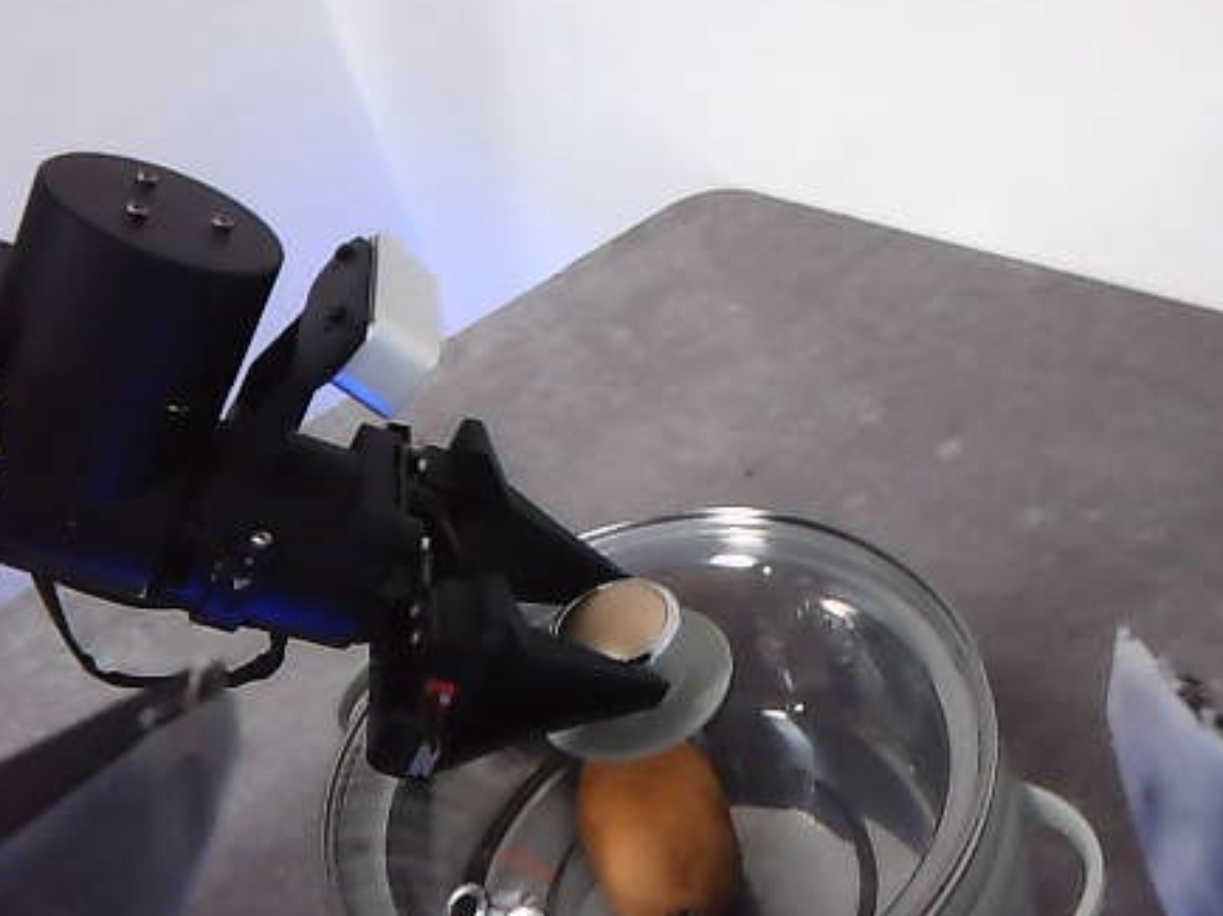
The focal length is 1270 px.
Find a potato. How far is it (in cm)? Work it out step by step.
Location: (652, 813)
Endpoints: (589, 861), (731, 825)
Span in pixels = sqrt((731 - 589)**2 + (861 - 825)**2) = 146 px
True span ~ 5.4 cm
Distance = focal length * true span / span in pixels = 1270 * 5.4 / 146 = 47.0 cm
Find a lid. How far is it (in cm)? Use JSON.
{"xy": [846, 742], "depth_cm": 52.6}
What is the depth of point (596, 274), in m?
1.038
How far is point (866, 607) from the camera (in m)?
0.495
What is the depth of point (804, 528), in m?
0.514
